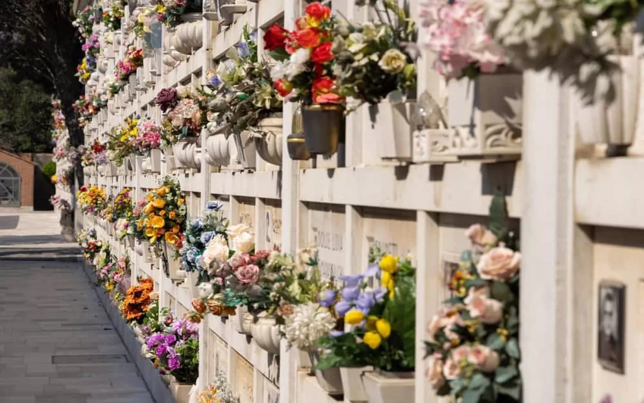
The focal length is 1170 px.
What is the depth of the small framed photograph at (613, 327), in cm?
263.7
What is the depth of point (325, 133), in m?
4.742
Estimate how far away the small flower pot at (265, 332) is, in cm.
605.1
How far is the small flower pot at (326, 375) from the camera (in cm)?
477.7
